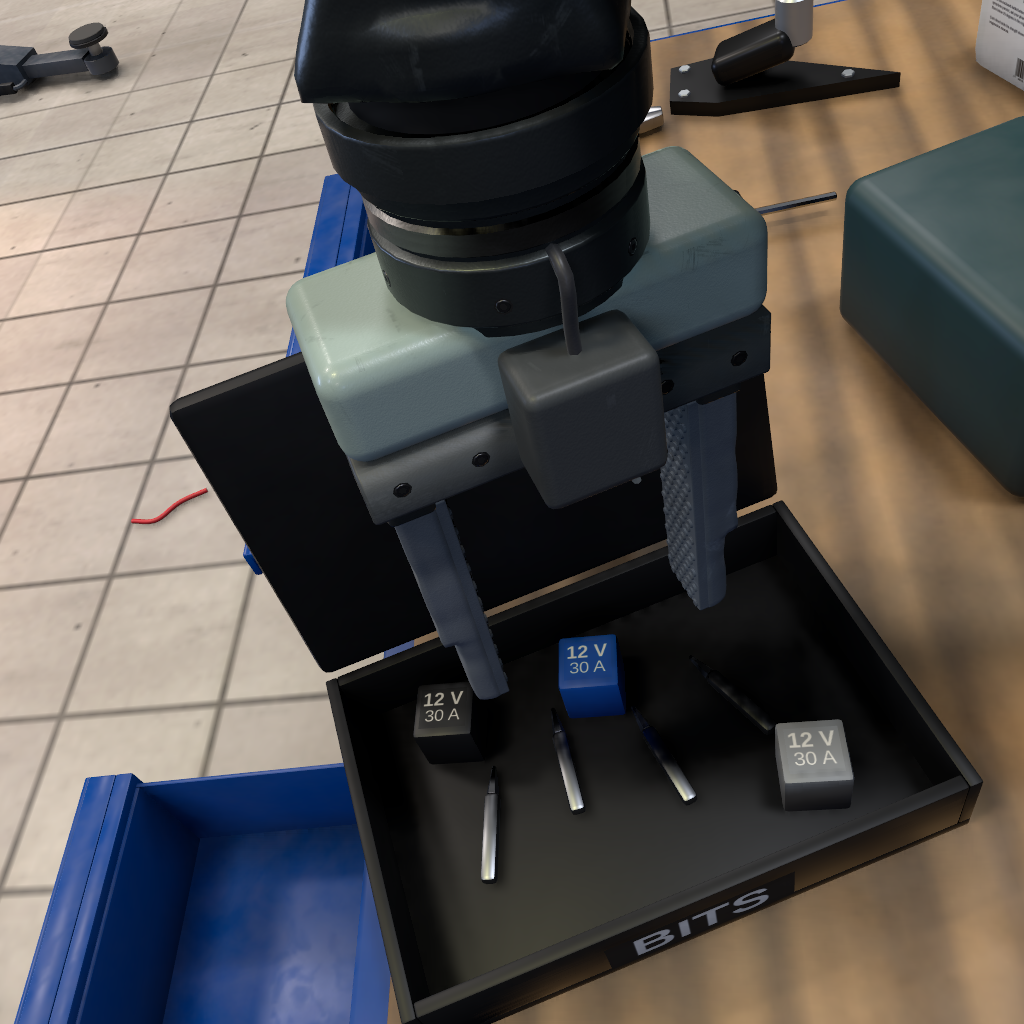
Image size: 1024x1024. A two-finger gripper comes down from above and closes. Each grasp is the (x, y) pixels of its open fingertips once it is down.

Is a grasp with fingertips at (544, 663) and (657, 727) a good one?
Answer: No

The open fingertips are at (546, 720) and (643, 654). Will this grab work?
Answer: Yes

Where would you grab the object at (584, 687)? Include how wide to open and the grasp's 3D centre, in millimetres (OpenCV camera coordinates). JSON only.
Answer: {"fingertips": [[547, 729], [654, 685]], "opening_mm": 55, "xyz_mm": [42, 92, 463]}

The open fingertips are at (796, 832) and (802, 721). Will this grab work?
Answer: Yes

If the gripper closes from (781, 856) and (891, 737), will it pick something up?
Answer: No

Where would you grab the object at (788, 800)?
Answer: [[752, 778], [874, 772]]

